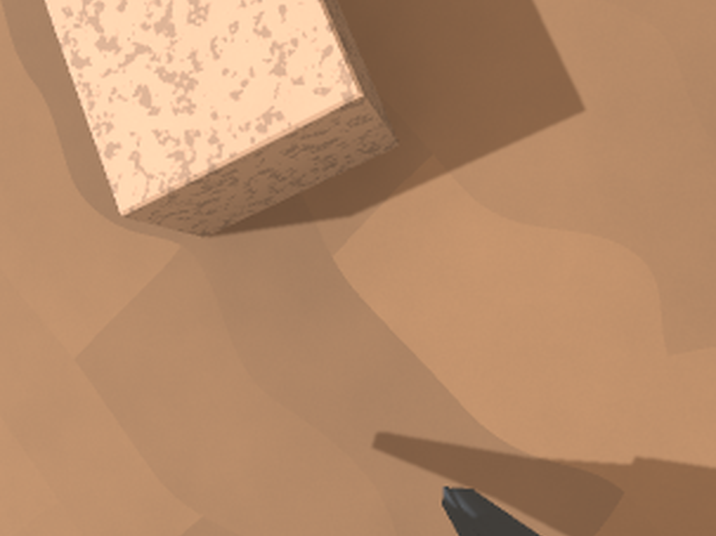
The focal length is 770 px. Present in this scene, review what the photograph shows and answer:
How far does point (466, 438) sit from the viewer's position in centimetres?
20.1

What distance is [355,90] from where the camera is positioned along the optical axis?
16.0cm

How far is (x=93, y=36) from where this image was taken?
0.173m

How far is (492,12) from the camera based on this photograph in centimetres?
20.6

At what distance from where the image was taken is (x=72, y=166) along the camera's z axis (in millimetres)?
228

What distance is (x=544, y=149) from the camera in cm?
20.2

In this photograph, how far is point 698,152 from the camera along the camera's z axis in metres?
0.195

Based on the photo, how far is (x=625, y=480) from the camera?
0.193m

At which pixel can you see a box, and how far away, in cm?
[216, 60], 16.6 cm
